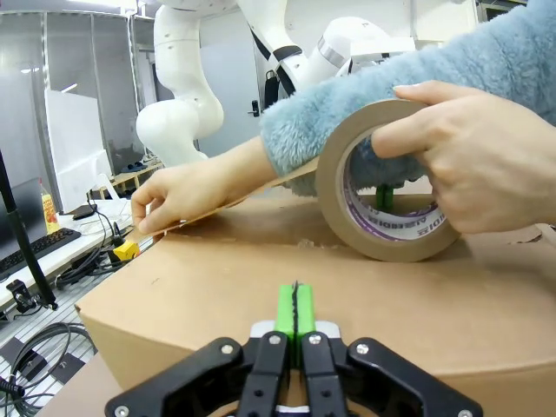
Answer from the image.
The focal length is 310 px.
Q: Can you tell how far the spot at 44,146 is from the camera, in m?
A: 2.206
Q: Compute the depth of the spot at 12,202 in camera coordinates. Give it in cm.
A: 40.1
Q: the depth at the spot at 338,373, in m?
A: 0.095
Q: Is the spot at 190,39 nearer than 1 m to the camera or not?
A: yep
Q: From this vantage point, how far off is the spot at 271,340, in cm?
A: 10.7
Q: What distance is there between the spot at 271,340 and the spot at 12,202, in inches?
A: 21.9
